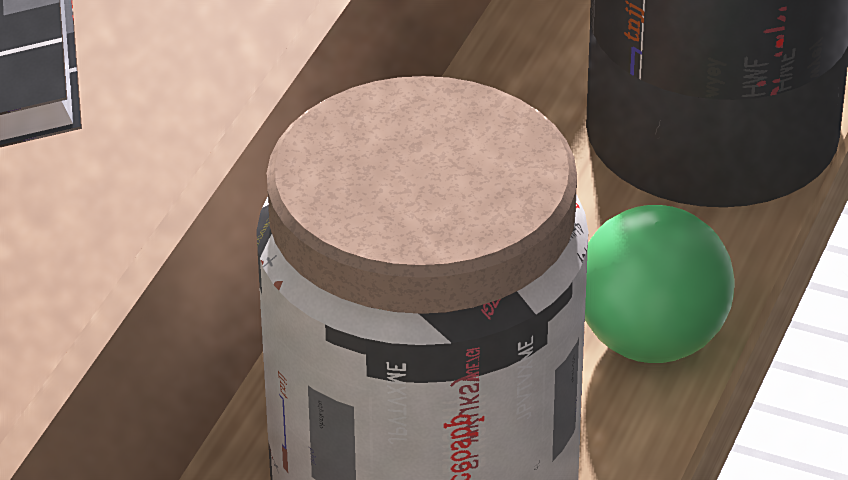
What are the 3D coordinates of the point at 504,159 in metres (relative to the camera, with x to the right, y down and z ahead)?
(0.019, -0.019, 0.704)

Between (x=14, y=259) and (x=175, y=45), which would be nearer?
(x=14, y=259)

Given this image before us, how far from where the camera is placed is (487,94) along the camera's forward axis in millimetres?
723

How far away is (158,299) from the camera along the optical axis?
73.9 cm

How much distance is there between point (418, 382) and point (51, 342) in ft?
0.53

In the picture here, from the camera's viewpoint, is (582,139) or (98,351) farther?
(582,139)

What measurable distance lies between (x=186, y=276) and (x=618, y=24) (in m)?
0.16

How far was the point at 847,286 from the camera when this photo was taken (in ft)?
5.86

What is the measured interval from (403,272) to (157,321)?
9.1cm

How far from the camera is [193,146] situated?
0.88m

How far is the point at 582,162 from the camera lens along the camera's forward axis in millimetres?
882

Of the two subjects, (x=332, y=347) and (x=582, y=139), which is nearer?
(x=332, y=347)

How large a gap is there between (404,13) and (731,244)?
0.379 ft

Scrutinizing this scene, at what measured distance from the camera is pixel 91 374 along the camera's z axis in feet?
2.33

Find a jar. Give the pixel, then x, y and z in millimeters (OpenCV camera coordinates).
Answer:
(423, 288), at (0, 11, 678)

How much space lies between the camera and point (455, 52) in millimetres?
920

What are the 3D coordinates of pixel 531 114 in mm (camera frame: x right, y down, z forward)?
(26, -30, 717)

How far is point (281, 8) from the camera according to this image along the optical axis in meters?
0.94
